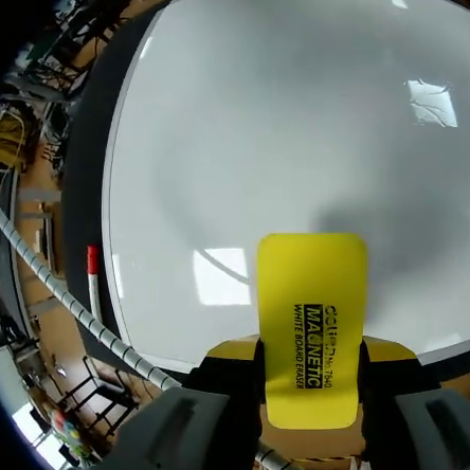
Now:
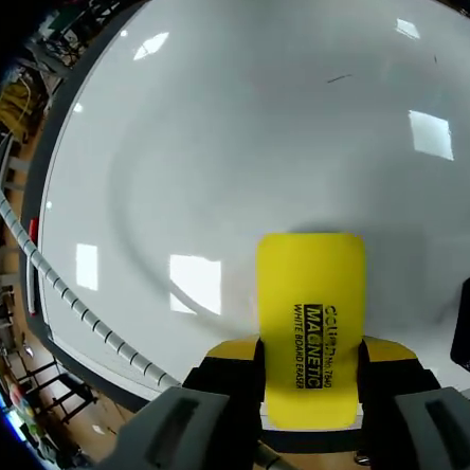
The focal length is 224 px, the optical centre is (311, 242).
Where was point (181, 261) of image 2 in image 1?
hidden
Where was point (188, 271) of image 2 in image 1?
hidden
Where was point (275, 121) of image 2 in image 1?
[372, 143]
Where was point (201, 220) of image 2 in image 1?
[332, 224]
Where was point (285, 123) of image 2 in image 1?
[379, 145]
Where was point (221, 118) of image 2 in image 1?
[328, 139]
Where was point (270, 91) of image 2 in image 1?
[360, 116]
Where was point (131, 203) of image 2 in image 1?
[254, 216]
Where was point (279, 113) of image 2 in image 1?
[373, 137]
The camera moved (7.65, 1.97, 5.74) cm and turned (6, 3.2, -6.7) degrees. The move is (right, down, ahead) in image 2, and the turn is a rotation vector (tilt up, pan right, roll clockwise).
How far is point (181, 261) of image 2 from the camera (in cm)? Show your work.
In image 1: hidden, so can't triangulate
Estimated depth ≈ 12.7 cm
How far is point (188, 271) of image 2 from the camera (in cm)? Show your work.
In image 1: hidden, so can't triangulate
Estimated depth ≈ 12.7 cm
